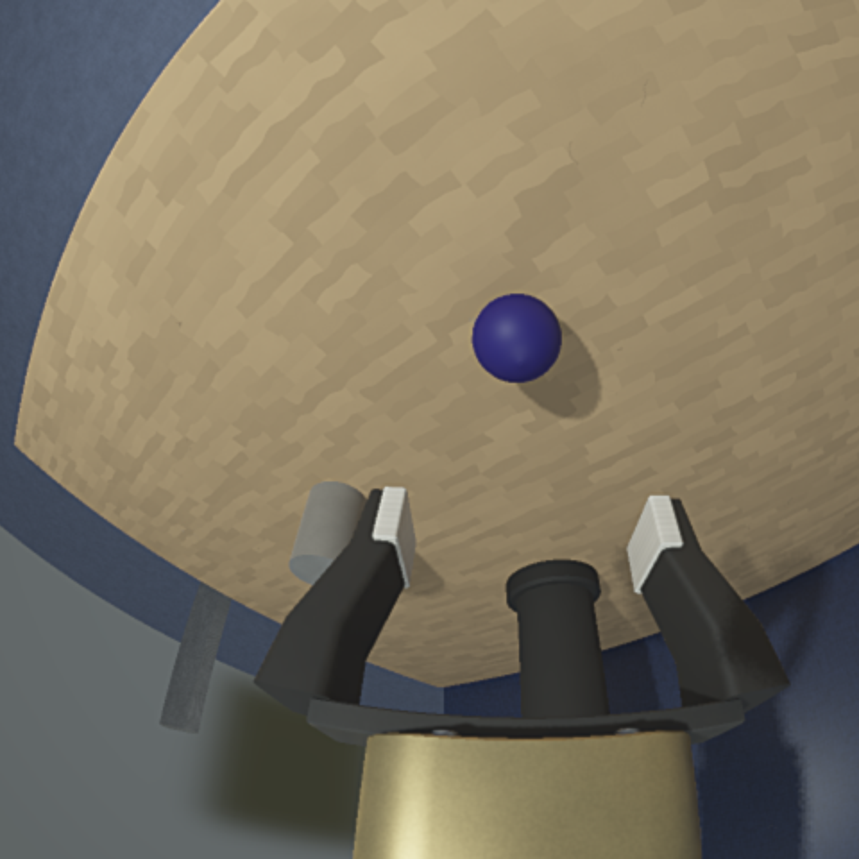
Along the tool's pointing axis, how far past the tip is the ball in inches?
3.6 inches.
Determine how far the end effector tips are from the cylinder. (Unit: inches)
7.8 inches.
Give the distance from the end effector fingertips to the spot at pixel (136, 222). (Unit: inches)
9.7 inches.
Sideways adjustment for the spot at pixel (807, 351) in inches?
Right 7.5 inches.
